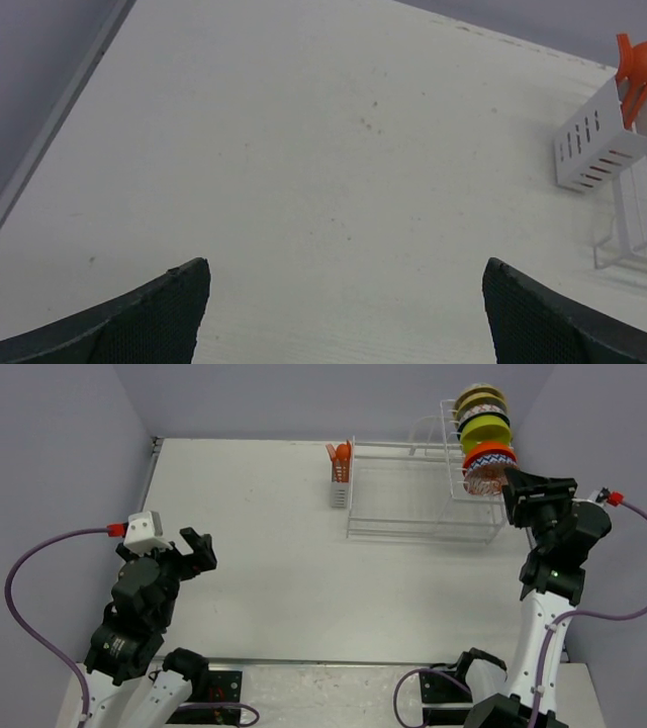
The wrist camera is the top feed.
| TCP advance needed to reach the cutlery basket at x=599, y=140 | 30.4 centimeters |
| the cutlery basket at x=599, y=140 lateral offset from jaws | 26.5 centimeters right |
